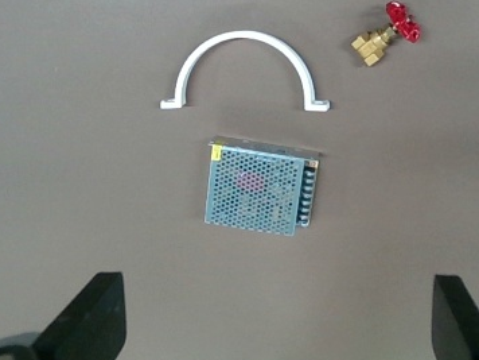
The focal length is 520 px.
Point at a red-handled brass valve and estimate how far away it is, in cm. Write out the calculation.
Position in the image: (370, 45)
Endpoints: (360, 55), (410, 15)
Apparent span = √((410 - 360)² + (55 - 15)²) = 64 px
Physical span ≈ 7.0 cm
Distance = focal length × physical span / apparent span = 520 × 7.0 / 64 = 56.9 cm
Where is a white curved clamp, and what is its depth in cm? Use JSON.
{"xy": [311, 105], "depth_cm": 60.6}
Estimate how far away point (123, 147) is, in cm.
65.3
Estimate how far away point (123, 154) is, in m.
0.66
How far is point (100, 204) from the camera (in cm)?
67.0
